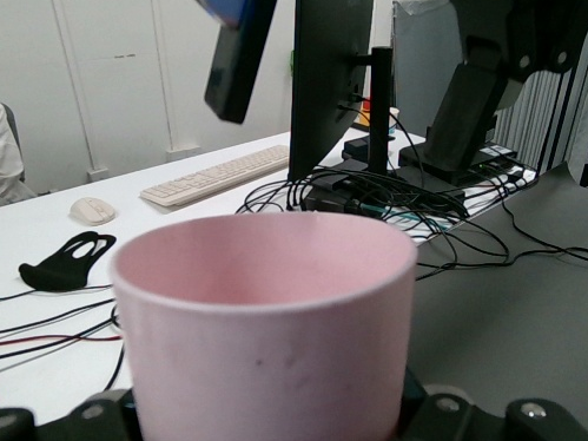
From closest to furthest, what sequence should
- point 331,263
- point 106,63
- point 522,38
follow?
point 331,263, point 522,38, point 106,63

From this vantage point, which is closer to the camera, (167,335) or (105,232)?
(167,335)

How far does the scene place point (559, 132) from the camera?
3.418ft

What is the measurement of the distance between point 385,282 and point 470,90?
178 millimetres

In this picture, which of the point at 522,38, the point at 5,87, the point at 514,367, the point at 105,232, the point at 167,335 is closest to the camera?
the point at 167,335

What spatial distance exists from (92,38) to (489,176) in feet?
5.641

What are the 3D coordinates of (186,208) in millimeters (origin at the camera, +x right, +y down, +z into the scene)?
(-234, -28, 1014)

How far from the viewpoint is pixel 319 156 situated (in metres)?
0.839

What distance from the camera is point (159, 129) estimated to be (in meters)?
2.292

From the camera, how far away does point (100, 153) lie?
84.90 inches

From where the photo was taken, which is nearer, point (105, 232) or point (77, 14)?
point (105, 232)

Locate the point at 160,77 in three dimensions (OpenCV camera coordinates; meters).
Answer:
(-0.637, -0.687, 2.189)

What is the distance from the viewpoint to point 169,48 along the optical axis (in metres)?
2.162

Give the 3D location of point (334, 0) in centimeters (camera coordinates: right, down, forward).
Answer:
(6.6, -36.2, 73.4)

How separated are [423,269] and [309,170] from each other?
0.860 feet

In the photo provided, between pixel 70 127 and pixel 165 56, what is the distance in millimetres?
545

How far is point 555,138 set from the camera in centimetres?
105.3

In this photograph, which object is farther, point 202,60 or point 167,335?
point 202,60

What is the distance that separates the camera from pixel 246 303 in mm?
144

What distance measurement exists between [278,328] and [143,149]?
235.0 centimetres

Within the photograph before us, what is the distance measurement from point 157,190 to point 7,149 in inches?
18.87

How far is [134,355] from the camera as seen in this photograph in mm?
95

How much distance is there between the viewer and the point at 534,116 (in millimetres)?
1088
